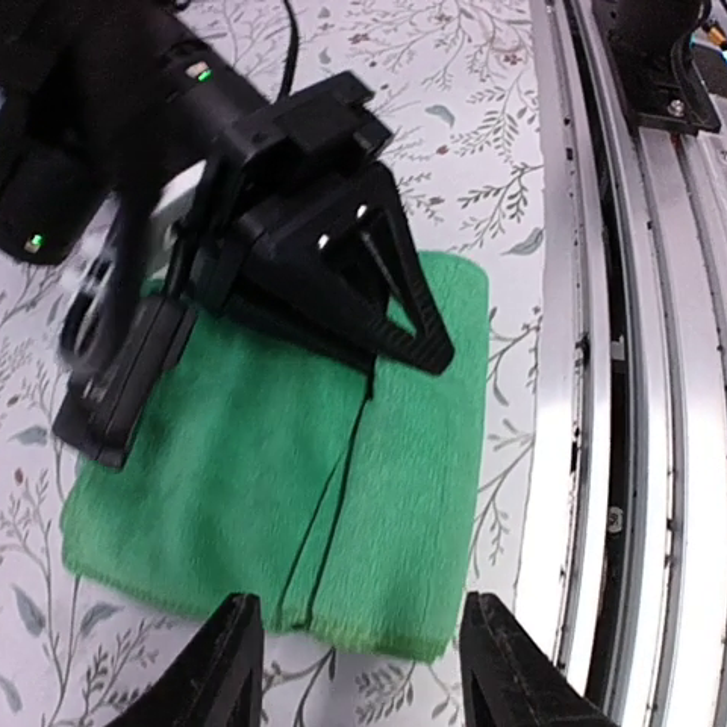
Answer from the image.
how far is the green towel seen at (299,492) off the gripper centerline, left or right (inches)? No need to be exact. 1 inch to the left.
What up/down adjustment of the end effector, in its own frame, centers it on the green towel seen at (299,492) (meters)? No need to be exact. Shift 0.04 meters down.
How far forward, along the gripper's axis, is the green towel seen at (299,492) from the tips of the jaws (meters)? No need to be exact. 0.09 meters.
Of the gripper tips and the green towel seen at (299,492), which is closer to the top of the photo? The green towel seen at (299,492) is nearer the top of the photo than the gripper tips.
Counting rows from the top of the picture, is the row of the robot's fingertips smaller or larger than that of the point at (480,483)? The row number is larger for the robot's fingertips.
